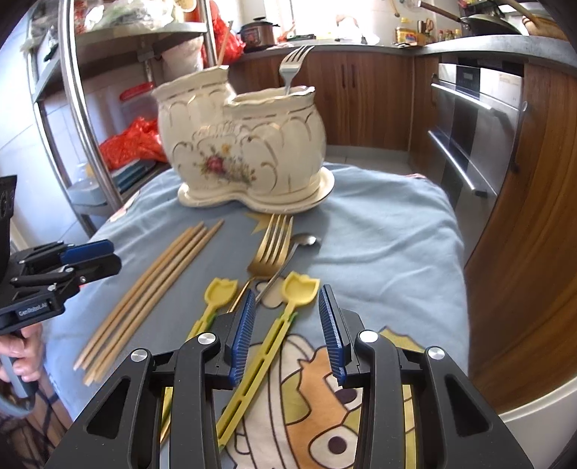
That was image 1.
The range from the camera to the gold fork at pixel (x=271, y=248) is 19.4cm.
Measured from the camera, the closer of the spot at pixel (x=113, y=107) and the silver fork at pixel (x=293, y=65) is the silver fork at pixel (x=293, y=65).
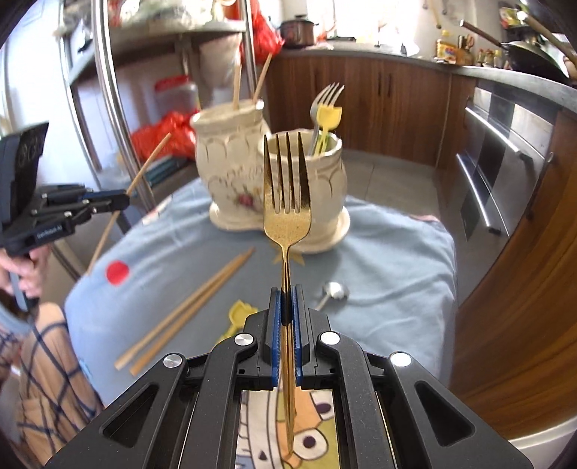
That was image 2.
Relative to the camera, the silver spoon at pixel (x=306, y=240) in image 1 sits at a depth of 19.4cm.
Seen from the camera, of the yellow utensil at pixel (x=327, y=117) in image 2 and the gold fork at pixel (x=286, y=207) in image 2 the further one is the yellow utensil.
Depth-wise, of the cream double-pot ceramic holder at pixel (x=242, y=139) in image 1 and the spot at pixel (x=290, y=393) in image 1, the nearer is the spot at pixel (x=290, y=393) in image 1.
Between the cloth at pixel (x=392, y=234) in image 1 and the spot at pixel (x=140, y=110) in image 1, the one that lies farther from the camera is the spot at pixel (x=140, y=110) in image 1.
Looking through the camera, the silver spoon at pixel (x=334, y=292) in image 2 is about 21.9cm away.
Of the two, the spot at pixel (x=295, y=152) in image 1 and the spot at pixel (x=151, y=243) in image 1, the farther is the spot at pixel (x=151, y=243) in image 1.
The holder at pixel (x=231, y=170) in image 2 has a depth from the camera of 21.9cm.
